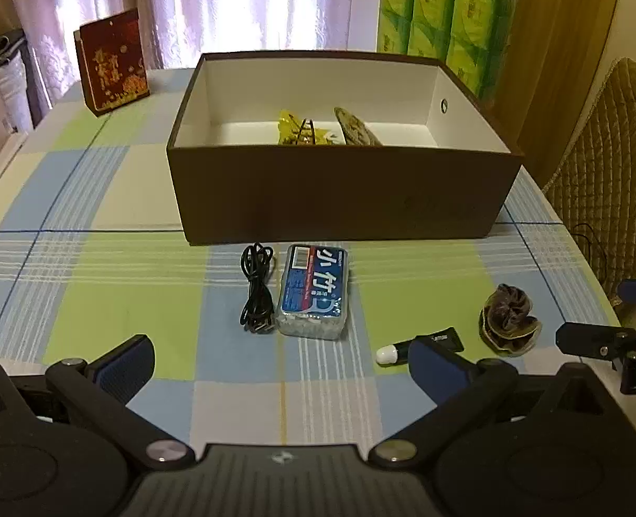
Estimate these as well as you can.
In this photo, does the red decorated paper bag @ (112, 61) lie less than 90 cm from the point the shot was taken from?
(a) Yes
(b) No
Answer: (a)
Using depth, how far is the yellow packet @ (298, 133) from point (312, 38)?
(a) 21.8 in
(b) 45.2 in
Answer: (b)
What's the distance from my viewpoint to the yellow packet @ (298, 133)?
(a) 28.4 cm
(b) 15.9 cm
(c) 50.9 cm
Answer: (c)
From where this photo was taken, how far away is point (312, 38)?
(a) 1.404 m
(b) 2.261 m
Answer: (a)
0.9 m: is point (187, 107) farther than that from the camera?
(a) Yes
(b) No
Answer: (b)
